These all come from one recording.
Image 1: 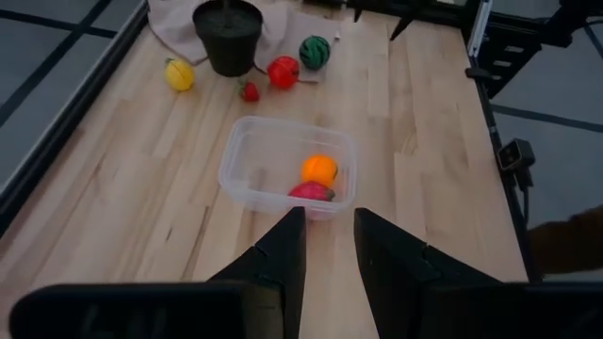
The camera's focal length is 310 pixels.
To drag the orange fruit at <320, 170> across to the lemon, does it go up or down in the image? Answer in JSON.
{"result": "up"}
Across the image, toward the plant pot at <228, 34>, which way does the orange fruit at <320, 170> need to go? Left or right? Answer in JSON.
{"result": "left"}
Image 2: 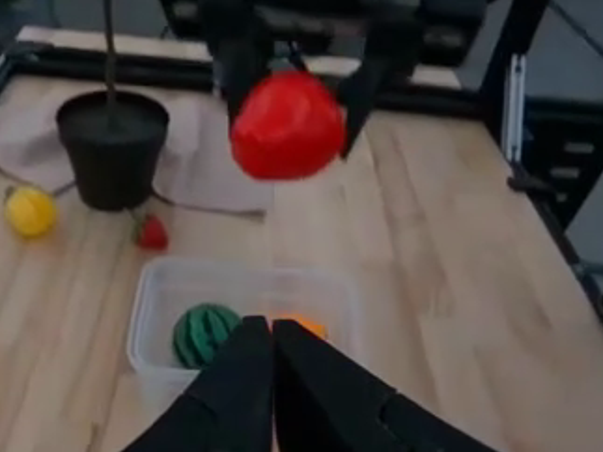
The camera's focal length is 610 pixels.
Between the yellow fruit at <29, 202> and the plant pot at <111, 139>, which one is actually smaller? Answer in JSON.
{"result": "yellow fruit"}
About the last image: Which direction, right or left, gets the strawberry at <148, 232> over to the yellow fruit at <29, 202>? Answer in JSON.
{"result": "left"}
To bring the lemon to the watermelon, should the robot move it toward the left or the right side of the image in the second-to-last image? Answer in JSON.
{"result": "right"}
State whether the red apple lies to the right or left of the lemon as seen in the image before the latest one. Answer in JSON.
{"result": "right"}
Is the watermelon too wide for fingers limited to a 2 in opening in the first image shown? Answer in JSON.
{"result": true}
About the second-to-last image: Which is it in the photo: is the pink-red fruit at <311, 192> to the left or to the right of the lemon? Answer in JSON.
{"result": "right"}
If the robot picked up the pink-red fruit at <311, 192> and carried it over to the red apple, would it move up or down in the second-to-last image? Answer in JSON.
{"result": "up"}
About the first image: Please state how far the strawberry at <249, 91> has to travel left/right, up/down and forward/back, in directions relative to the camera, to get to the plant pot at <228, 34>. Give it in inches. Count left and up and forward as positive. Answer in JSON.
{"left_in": 1.3, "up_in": 3.7, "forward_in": -0.9}
